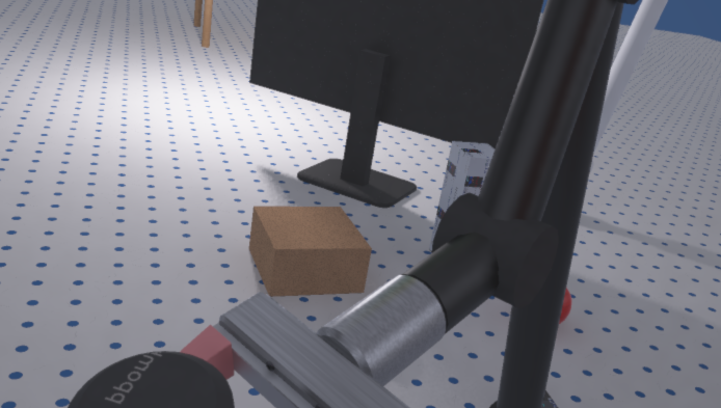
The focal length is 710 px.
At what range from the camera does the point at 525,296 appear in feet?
1.355

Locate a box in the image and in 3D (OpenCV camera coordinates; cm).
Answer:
(308,250), at (-7.4, 6.6, 101.5)

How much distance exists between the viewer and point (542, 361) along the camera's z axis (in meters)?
0.594

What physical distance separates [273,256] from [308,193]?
421 millimetres

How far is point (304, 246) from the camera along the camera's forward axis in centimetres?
102.0

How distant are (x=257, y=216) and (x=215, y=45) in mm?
1644

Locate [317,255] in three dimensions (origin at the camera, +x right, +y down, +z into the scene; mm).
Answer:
(-62, 74, 1024)

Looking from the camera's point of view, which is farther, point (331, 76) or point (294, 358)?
point (331, 76)

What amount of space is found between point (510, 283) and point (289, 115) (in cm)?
155.6

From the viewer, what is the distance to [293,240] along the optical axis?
103.3 cm

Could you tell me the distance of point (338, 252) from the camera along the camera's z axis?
1.034 m

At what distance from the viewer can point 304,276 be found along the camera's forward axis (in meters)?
1.032

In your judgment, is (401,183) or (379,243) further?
(401,183)

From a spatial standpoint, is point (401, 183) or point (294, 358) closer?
point (294, 358)

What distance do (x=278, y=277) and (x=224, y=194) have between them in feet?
1.229

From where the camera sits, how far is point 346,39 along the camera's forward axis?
142.6 cm

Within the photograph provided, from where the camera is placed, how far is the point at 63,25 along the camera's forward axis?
248.3 cm

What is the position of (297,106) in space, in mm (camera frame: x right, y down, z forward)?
(-176, -273, 2001)

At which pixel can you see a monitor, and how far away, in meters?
(396, 51), 1.384 meters
